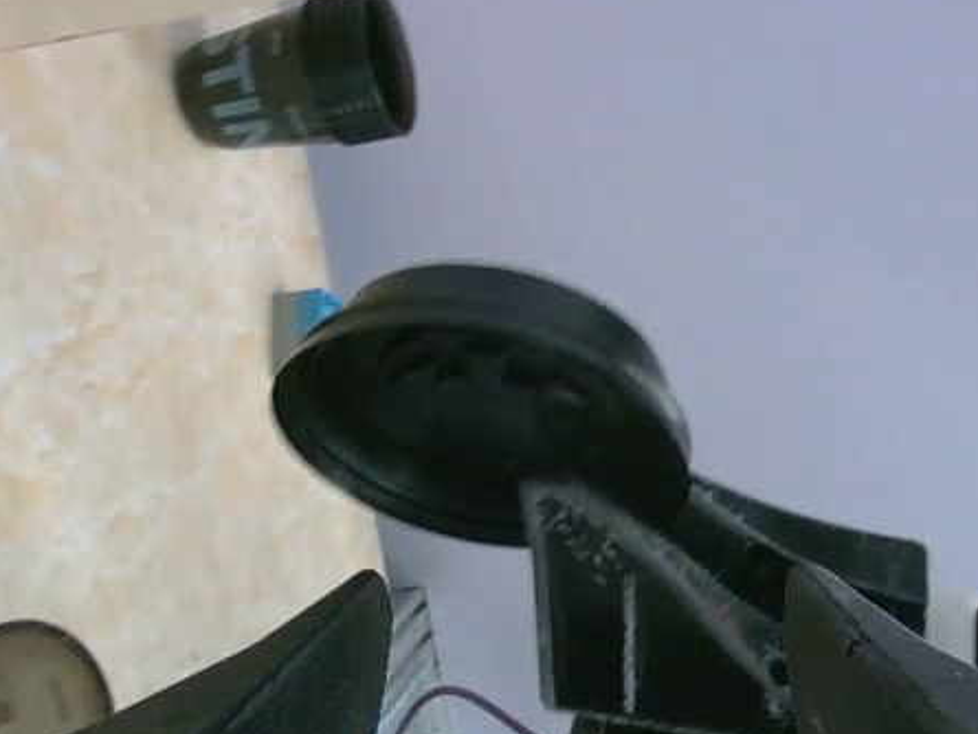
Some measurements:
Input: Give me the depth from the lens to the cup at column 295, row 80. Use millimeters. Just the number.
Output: 558
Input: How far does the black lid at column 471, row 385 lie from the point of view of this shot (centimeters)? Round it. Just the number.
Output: 20
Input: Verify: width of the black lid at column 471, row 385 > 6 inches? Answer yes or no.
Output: no
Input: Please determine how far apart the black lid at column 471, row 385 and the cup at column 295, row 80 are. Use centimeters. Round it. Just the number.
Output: 44
